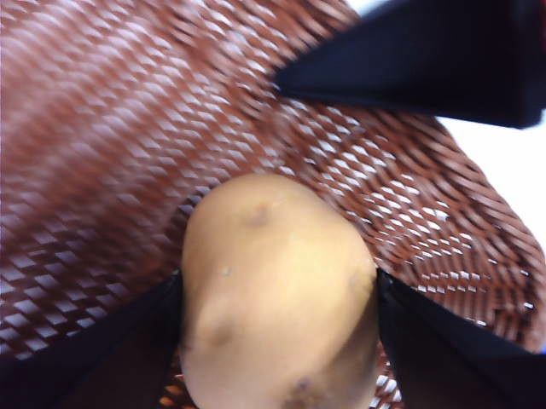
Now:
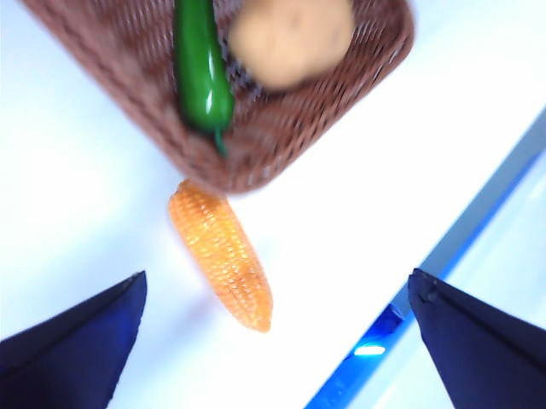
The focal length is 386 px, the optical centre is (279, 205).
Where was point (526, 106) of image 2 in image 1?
out of view
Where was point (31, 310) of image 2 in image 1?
out of view
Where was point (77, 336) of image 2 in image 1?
on the gripper
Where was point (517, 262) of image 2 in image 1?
out of view
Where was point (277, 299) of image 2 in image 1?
out of view
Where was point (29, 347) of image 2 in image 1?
on the gripper
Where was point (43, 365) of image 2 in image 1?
on the gripper
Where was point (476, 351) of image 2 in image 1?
on the gripper
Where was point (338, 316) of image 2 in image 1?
out of view
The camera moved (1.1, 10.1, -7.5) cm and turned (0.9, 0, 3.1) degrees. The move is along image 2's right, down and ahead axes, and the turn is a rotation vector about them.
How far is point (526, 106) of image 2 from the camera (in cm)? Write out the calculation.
Match in image 1: out of view, so can't triangulate
Depth by eye ≈ 43.7 cm
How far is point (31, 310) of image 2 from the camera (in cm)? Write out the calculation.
Match in image 1: out of view, so can't triangulate
Depth by eye ≈ 27.5 cm
